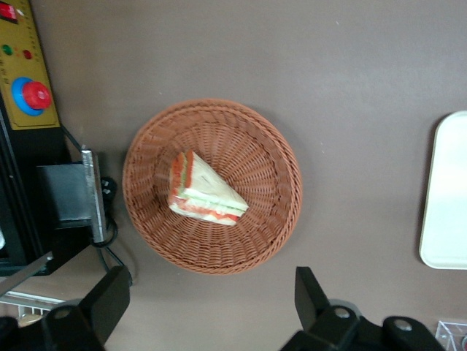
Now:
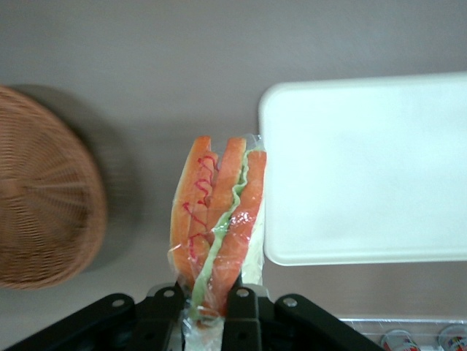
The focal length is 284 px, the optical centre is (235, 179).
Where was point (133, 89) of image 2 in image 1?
[339, 86]
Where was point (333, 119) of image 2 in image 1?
out of view
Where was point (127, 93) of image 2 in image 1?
[334, 89]
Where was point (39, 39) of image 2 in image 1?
[270, 42]
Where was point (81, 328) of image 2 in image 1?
on the gripper
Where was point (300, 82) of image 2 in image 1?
out of view
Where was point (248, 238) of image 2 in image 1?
moved
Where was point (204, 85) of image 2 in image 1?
[402, 86]
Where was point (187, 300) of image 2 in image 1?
on the gripper
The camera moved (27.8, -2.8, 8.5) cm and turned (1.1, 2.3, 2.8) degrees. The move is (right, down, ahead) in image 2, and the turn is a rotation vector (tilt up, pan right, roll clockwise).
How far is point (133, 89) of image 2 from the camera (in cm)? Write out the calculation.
Match in image 1: (339, 86)
Lens distortion: small
Without the rotation = (339, 86) rotated by (-1.1, -2.3, -2.8) degrees = (321, 89)
Disparity in x = 321 - 133 = 188 px
Pixels from centre = 321 - 235 = 86 px
Depth = (focal length * move right - pixels from centre * move ahead) / disparity = (284 * 27.8 - 86 * 8.5) / 188 = (7895.2 - 731) / 188 = 7164.2 / 188 = 38.1 cm
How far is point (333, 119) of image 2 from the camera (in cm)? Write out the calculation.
Match in image 1: out of view, so can't triangulate
Depth by eye ~ 37.3 cm
